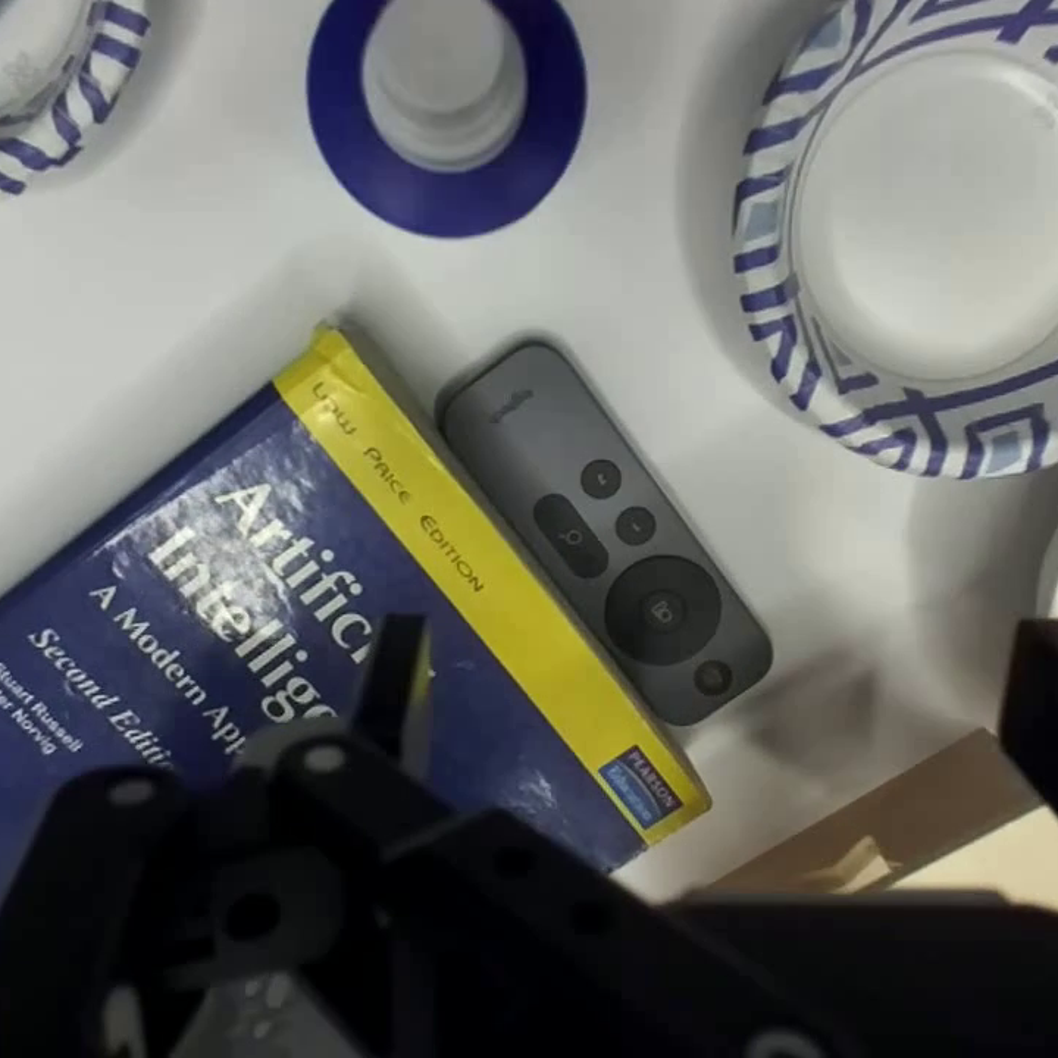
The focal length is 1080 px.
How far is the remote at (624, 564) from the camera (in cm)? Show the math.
Physical span ≈ 14.2 cm
Edges: (482, 365), (725, 705)
Span in pixels = √((725 − 482)² + (705 − 365)²) = 418 px
Depth = focal length × physical span / span in pixels = 1080 × 14.2 / 418 = 36.7 cm
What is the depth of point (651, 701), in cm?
36.8
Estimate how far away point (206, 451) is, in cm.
30.4
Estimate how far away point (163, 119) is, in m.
0.318
